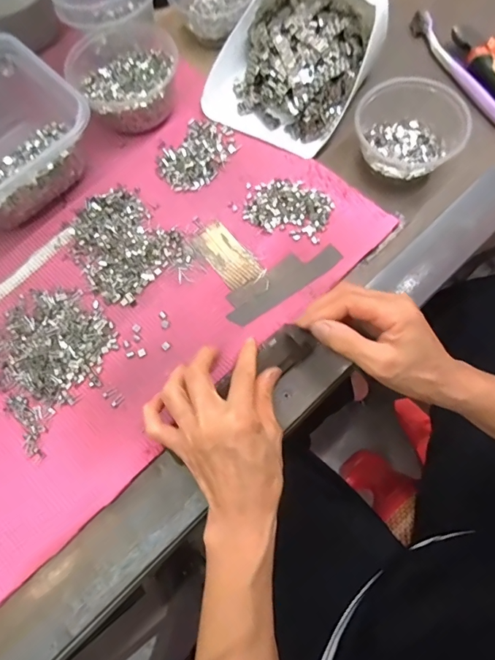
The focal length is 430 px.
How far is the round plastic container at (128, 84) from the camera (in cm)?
46.6
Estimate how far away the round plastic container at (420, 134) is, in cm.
43.1
